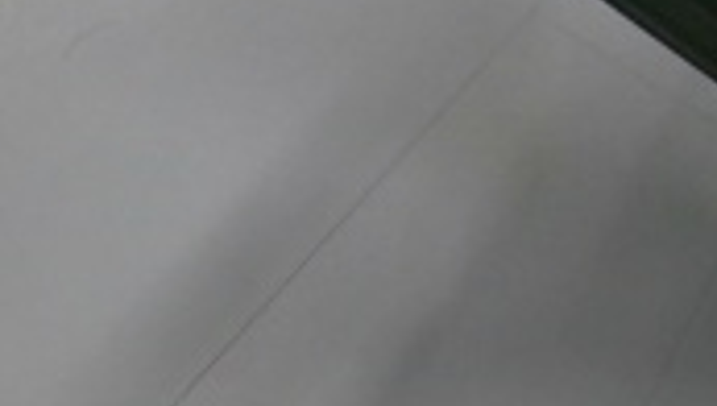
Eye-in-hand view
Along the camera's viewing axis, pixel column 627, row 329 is 245 mm out.
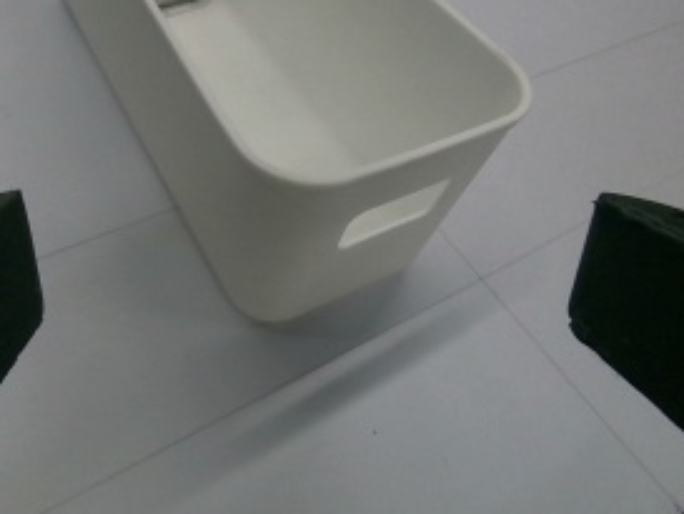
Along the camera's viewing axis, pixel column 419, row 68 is 209 mm out.
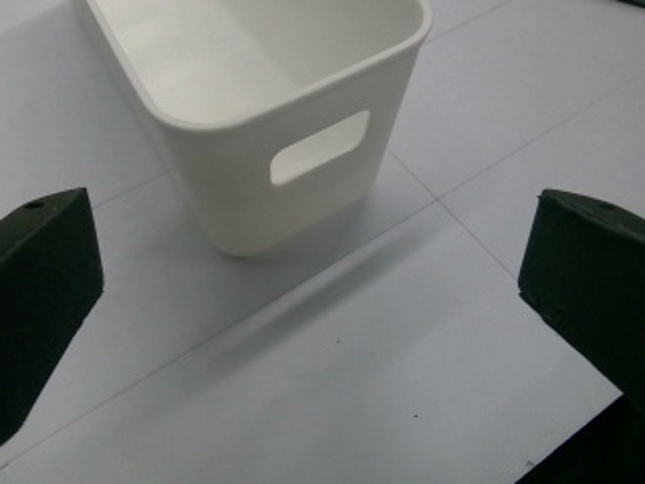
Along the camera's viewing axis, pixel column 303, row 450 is 165 mm out.
